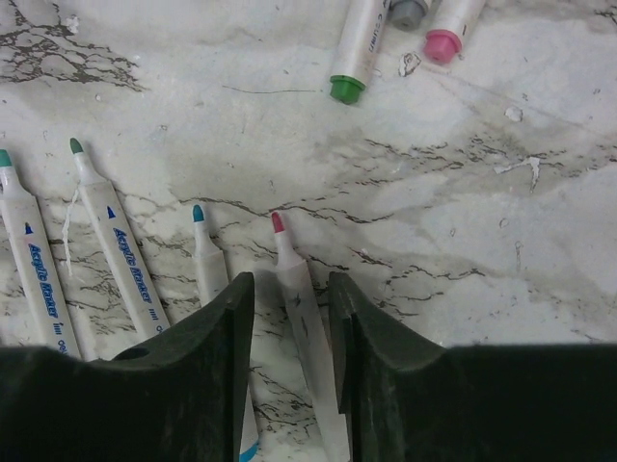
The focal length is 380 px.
**Question:** Estimate the true distance between the pink cap seen at [442, 45] and the pen barrel seen at [294, 279].
1) 66 millimeters
2) 98 millimeters
3) 29 millimeters
4) 44 millimeters
**Answer:** 2

**Question:** Farther one, the white pen seen at [22, 218] or the pink cap seen at [442, 45]?
1) the pink cap
2) the white pen
**Answer:** 2

**Question:** How much is the width of the pink cap seen at [442, 45]?
**Answer:** 12 millimeters

